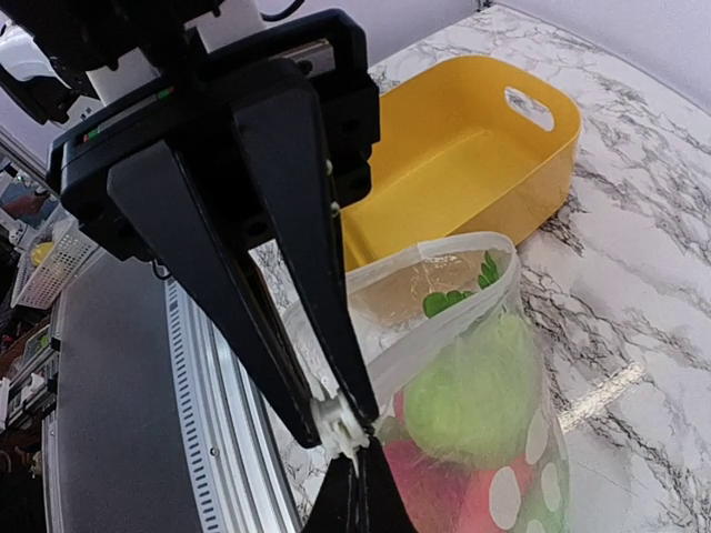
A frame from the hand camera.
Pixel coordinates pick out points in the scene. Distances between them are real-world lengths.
d(the spot at (x=367, y=244), the spot at (x=566, y=28)): 0.563 m.
the spot at (x=367, y=244) camera depth: 0.460 m.
farther from lens, the spot at (x=71, y=462) or the spot at (x=18, y=327): The spot at (x=18, y=327).
lens-to-spot at (x=392, y=158) distance: 0.479 m.
